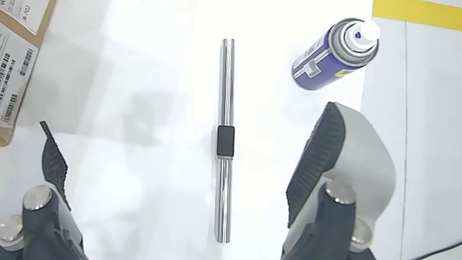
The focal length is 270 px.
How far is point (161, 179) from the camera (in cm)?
30.5
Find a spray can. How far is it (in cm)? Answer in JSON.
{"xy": [333, 55], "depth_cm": 23.4}
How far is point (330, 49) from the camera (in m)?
0.233
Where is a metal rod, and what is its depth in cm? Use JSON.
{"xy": [225, 89], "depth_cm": 31.2}
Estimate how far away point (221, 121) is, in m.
0.307
